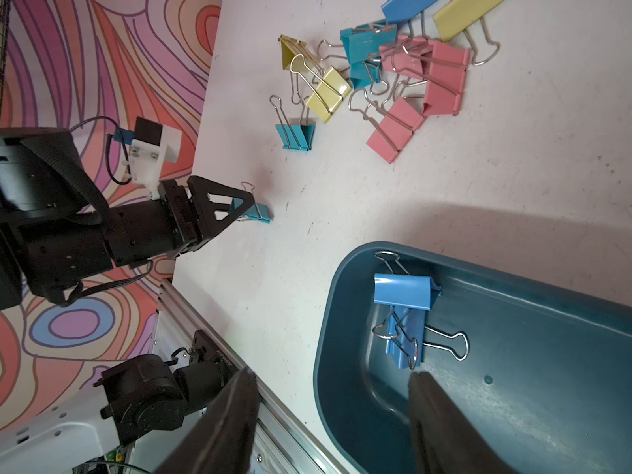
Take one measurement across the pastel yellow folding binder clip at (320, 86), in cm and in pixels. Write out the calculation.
Real size: about 8.2 cm
Opposite edges: (292, 59), (339, 105)
Size in the image = sqrt((339 - 292)^2 + (105 - 59)^2) = 66 px
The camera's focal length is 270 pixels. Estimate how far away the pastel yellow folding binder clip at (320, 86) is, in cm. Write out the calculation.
Distance = focal length * real size / size in the image = 270 * 8.2 / 66 = 33.5 cm
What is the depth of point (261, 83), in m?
0.436
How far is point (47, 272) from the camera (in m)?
0.227
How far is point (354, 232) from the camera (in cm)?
29.9
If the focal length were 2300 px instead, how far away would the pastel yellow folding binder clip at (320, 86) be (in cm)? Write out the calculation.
Distance = focal length * real size / size in the image = 2300 * 8.2 / 66 = 285.8 cm
